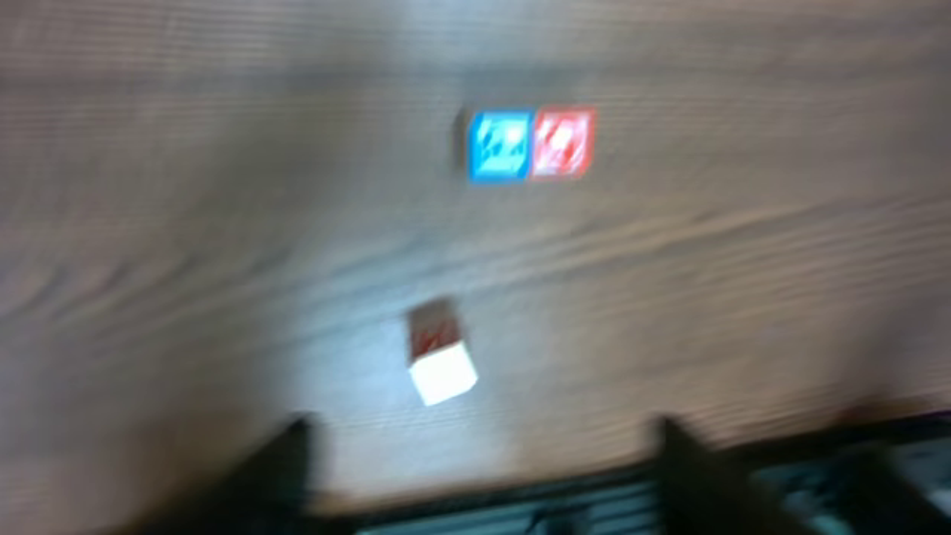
fingertips to the pale whitish block, forward component along the gripper's pointing direction only?
About 15.0 centimetres
